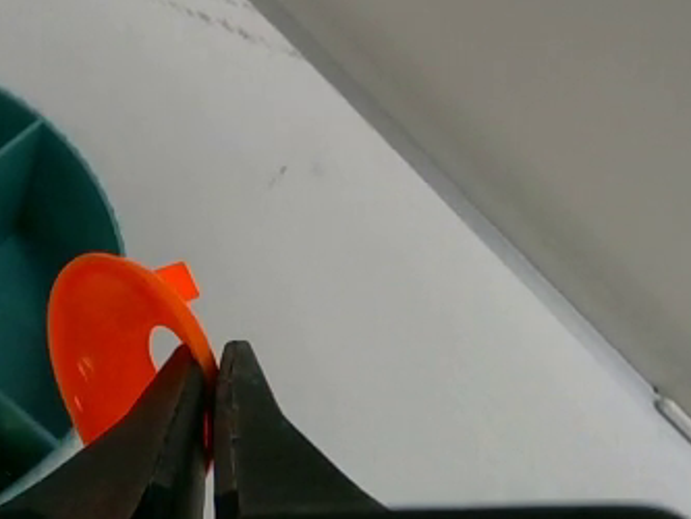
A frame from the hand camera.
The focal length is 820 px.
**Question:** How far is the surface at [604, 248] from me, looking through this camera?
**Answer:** Approximately 435 millimetres.

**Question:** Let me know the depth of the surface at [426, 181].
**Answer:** Approximately 457 millimetres.

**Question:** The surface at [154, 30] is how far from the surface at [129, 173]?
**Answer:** Approximately 88 millimetres.

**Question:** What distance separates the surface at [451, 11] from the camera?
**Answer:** Approximately 408 millimetres.

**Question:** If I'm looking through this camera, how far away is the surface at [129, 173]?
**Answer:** Approximately 364 millimetres.

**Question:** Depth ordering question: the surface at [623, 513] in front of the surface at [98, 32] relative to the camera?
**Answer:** Yes.

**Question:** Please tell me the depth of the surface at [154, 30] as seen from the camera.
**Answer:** Approximately 406 millimetres.

